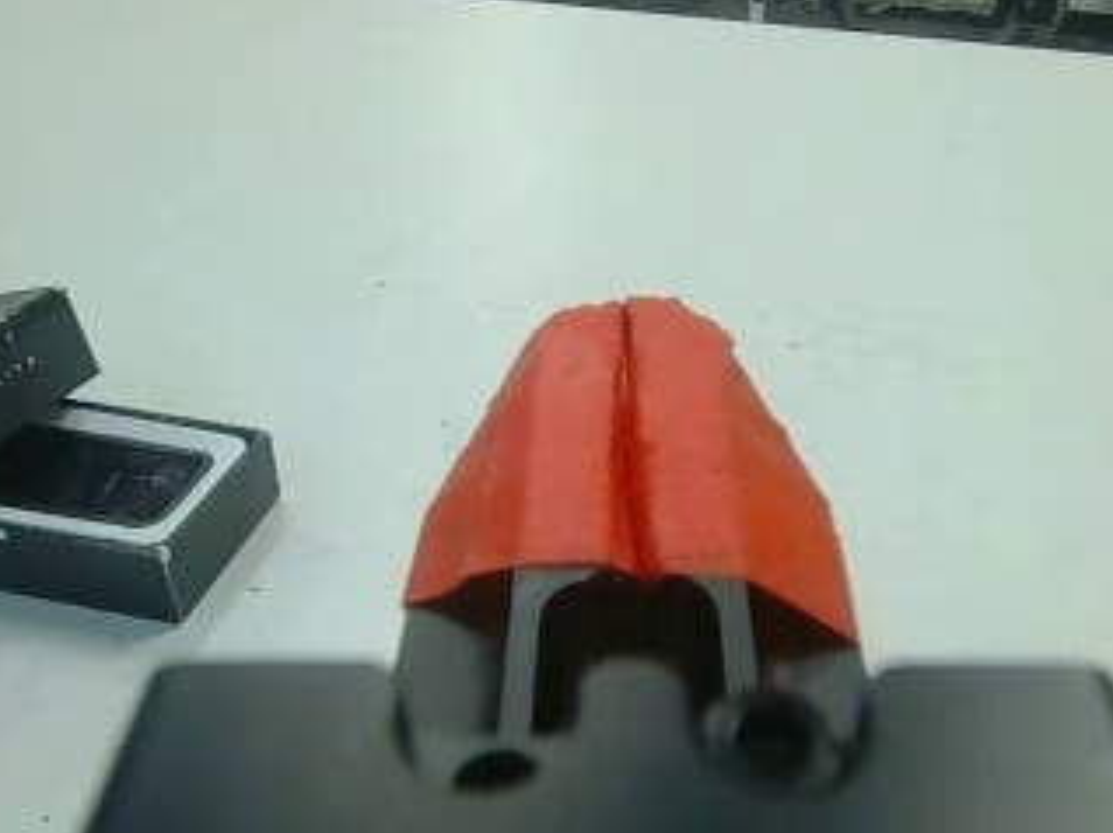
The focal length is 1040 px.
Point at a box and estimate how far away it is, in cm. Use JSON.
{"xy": [117, 512], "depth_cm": 23.4}
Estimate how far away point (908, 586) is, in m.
0.255
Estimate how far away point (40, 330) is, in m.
0.258
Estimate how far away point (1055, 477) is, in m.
0.293
